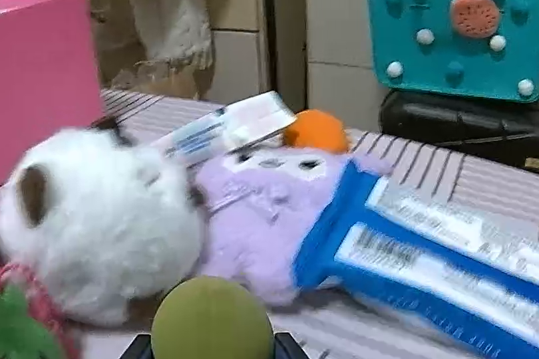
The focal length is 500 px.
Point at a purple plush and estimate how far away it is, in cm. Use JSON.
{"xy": [257, 200], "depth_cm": 20.3}
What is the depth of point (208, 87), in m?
1.32
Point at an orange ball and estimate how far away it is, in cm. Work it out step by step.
Position in the image: (315, 129)
Edge pixels: (289, 126), (347, 135)
Apparent size = √((347 − 289)² + (135 − 126)²) = 59 px
Actual size ≈ 3.2 cm
Distance = focal length × actual size ÷ apparent size = 500 × 3.2 ÷ 59 = 27.1 cm
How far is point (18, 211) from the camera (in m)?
0.16
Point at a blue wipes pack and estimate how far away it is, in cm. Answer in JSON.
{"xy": [450, 266], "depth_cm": 17.6}
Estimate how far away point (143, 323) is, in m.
0.20
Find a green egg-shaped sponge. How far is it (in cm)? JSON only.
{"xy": [211, 342], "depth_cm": 12.9}
